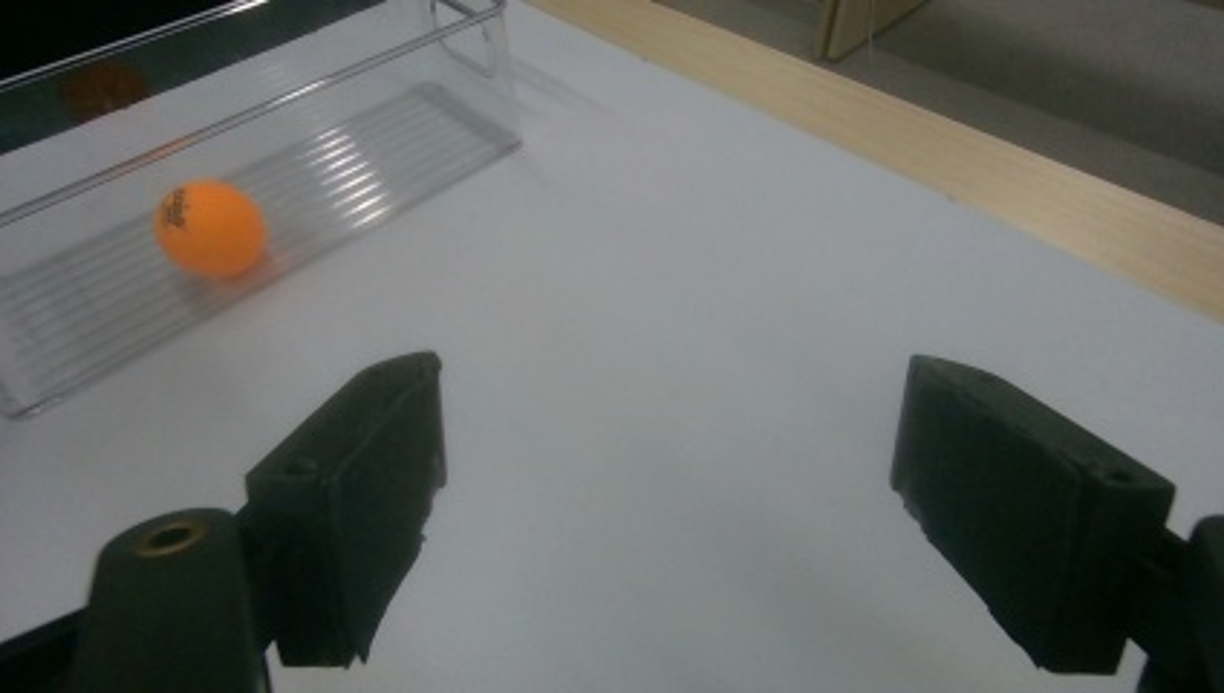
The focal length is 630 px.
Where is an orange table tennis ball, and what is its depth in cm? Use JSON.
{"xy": [209, 229], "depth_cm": 25.2}
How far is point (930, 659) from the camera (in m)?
0.18
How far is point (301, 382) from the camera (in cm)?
24.5
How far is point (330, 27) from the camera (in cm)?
32.1
